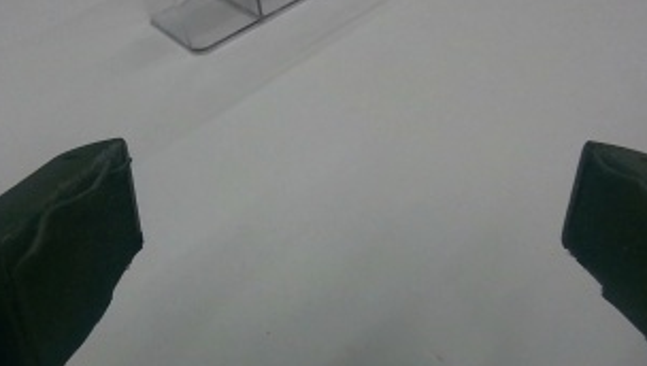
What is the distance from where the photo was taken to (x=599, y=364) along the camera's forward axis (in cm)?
12.7

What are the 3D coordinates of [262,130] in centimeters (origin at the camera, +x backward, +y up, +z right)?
(-19.9, 2.3, -2.6)

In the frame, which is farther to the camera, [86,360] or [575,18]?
[575,18]

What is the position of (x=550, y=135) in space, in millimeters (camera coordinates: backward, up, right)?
(-184, 19, 90)

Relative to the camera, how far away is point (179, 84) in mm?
227

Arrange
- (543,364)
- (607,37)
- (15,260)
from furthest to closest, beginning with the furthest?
(607,37) > (543,364) > (15,260)

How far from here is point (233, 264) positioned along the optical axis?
15.7cm

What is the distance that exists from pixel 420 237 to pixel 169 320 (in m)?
0.086

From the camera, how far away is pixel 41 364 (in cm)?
6.4

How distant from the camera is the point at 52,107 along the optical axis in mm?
224

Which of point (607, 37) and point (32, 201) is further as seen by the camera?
point (607, 37)

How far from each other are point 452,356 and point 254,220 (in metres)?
0.080

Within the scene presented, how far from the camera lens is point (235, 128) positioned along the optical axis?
20.2 cm

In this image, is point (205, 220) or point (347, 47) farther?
point (347, 47)

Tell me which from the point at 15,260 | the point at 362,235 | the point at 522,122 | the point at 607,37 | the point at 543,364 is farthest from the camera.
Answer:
the point at 607,37

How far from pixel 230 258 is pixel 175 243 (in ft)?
0.073

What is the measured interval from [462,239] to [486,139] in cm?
5.0

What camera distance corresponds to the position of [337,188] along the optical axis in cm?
17.5

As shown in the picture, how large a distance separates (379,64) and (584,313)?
0.138m

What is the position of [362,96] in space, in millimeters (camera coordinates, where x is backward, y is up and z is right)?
(-208, 39, 18)

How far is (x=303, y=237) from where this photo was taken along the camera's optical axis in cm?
16.2

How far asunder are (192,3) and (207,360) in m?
0.167

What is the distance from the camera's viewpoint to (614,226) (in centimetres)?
7.8
